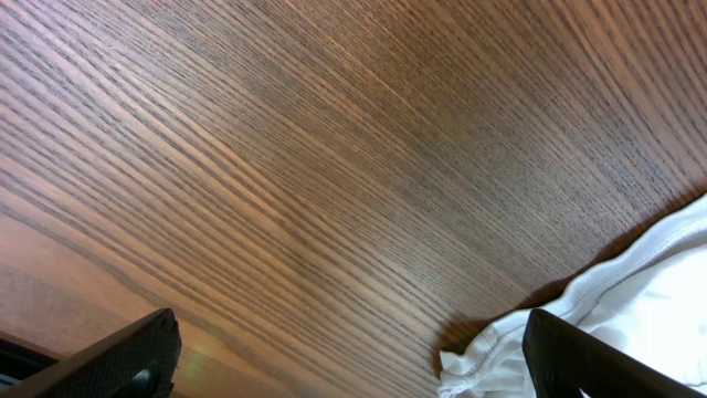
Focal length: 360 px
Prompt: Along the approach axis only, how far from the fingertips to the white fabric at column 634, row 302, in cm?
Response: 8.1 cm forward.

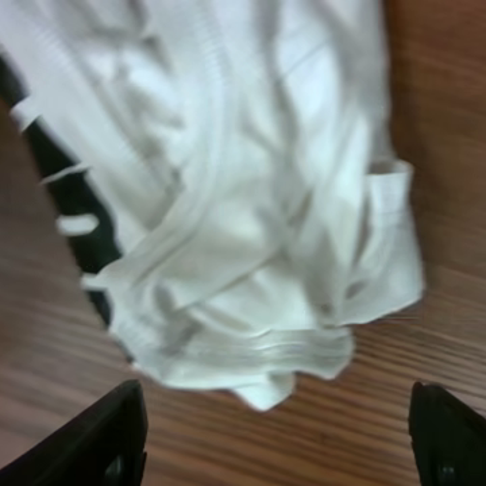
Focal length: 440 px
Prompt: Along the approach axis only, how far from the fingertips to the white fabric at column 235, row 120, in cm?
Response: 10.0 cm forward.

